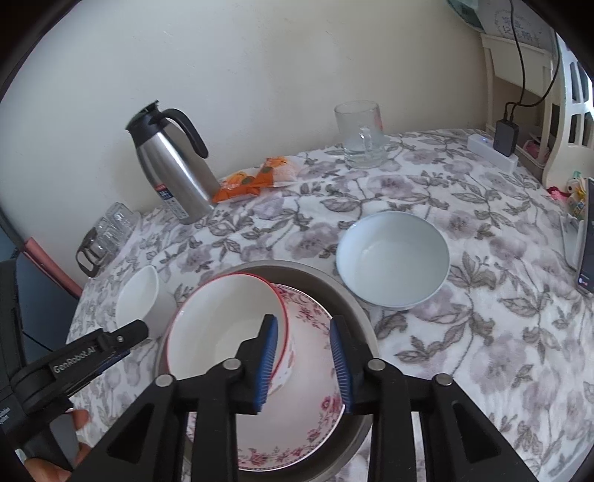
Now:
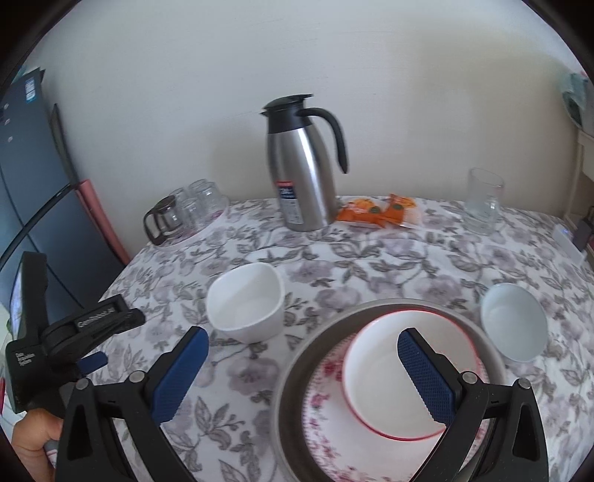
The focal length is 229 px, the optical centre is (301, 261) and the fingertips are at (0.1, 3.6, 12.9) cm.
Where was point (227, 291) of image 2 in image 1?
[133, 299]
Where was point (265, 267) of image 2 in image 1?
[150, 269]
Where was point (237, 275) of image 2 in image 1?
[135, 283]
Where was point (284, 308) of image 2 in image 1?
[176, 299]
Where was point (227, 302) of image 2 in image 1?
[138, 308]
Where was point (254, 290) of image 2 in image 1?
[150, 291]
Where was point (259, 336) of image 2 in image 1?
[157, 331]
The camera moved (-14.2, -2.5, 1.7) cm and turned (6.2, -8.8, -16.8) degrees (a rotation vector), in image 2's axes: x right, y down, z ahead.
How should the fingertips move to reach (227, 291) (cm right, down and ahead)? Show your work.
Match in image 1: (133, 299)
Lens distortion: too large to triangulate
Depth by eye ≈ 33.4 cm
Right of the camera ≈ -11.3 cm
Down from the camera ≈ 4.5 cm
From the fingertips = (right, down, depth) − fingertips = (-11.3, 4.5, 33.4) − (0.1, 3.6, 12.9) = (-11.4, 0.9, 20.5) cm
Is that point where the fingertips would close? no
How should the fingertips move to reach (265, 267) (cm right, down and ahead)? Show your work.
Match in image 1: (150, 269)
Lens distortion: too large to triangulate
Depth by eye ≈ 32.9 cm
Right of the camera = (x − centre x) × depth / focal length = (265 − 301) × 32.9 / 229 = -5.2 cm
Down from the camera = (y − centre y) × depth / focal length = (267 − 261) × 32.9 / 229 = 0.9 cm
From the fingertips = (right, down, depth) − fingertips = (-5.2, 0.9, 32.9) − (0.1, 3.6, 12.9) = (-5.3, -2.7, 20.0) cm
Is that point where the fingertips would close? no
